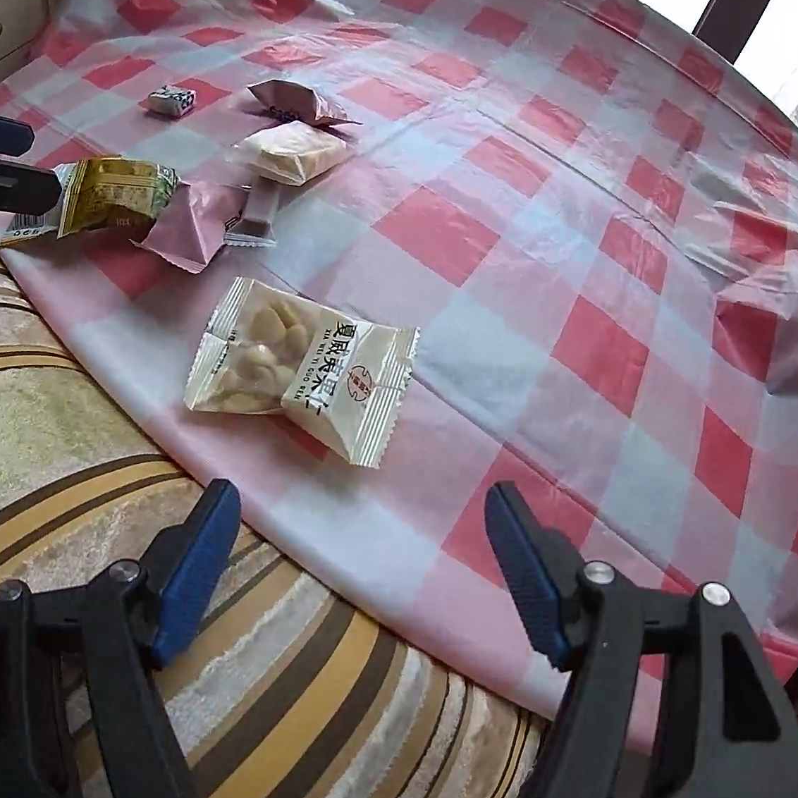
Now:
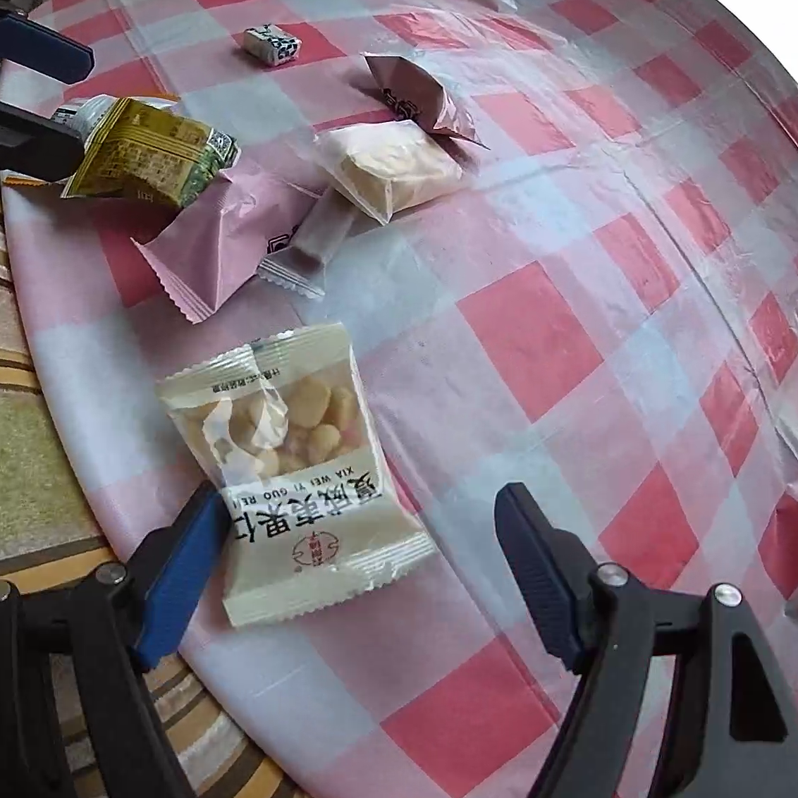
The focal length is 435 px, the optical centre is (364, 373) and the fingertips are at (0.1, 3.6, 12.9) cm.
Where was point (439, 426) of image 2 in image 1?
[390, 305]
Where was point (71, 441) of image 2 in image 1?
[120, 392]
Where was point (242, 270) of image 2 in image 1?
[215, 241]
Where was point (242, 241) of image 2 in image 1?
[208, 222]
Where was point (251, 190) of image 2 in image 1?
[203, 190]
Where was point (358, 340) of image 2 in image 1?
[311, 265]
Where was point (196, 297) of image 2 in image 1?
[190, 261]
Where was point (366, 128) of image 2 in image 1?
[268, 132]
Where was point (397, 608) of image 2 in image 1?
[413, 440]
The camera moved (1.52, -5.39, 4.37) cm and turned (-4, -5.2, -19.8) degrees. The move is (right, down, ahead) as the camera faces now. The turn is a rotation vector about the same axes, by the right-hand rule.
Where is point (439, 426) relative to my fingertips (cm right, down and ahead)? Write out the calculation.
Same point in image 1: (390, 305)
Lens distortion: small
Corrected for the turn = (390, 305) rotated by (4, 5.2, 19.8) degrees = (457, 293)
Disparity in y = 293 - 426 = -133 px
Pixels from centre = 293 - 373 = -80 px
Depth = (focal length * move down - pixels from centre * move ahead) / disparity = (435 * (-5.39) - (-80) * 4.37) / (-133) = (-2344.65 - (-349.6)) / (-133) = -1995.05 / (-133) = 15.0 cm
Right of the camera = (x - centre x) * depth / focal length = (439 - 364) * 15.0 / 435 = 2.6 cm
Down from the camera = (y - centre y) * depth / focal length = (426 - 373) * 15.0 / 435 = 1.8 cm
From the fingertips = (right, down, depth) - fingertips = (2.6, 1.8, 15.0) - (0.1, 3.6, 12.9) = (2.5, -1.8, 2.1) cm
Between the fingers? no
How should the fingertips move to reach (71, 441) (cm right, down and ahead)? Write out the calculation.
Same point in image 1: (120, 392)
Lens distortion: too large to triangulate
Depth by eye ~ 11.2 cm
Right of the camera ~ -9.1 cm
Down from the camera ~ 2.1 cm
From the fingertips = (right, down, depth) - fingertips = (-9.1, 2.1, 11.2) - (0.1, 3.6, 12.9) = (-9.2, -1.5, -1.7) cm
Between the fingers? no
